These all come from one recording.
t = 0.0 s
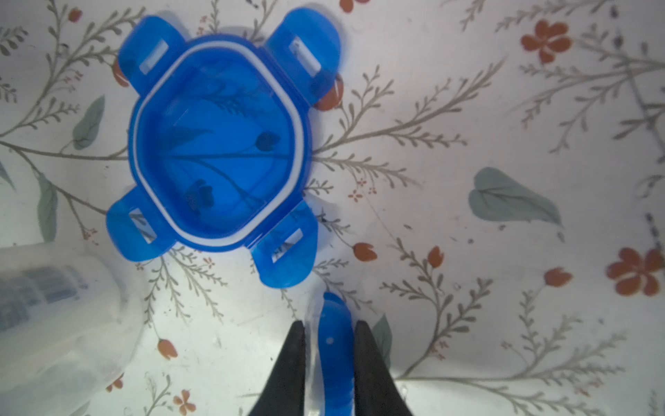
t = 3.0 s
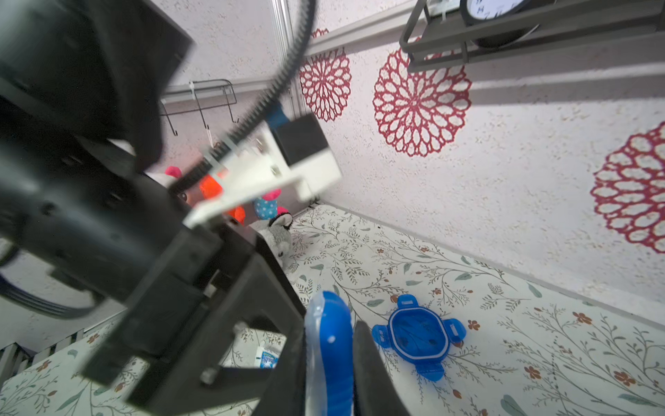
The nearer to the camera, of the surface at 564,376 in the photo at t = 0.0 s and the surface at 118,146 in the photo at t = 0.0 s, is the surface at 564,376 in the photo at t = 0.0 s.
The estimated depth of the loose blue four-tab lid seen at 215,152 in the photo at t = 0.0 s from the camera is 10.8 centimeters.
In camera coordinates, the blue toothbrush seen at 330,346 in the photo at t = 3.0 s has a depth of 8.4 centimeters.
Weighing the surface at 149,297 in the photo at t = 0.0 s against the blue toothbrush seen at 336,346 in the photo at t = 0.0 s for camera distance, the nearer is the blue toothbrush seen at 336,346 in the photo at t = 0.0 s.
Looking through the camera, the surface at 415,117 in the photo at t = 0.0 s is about 9.2 centimeters away.
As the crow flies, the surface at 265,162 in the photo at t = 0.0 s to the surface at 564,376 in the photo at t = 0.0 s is 13.9 centimeters.
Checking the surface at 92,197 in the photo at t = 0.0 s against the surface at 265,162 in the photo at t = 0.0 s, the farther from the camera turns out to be the surface at 92,197 in the photo at t = 0.0 s.
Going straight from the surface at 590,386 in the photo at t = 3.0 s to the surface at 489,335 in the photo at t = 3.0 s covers 9.8 centimeters.
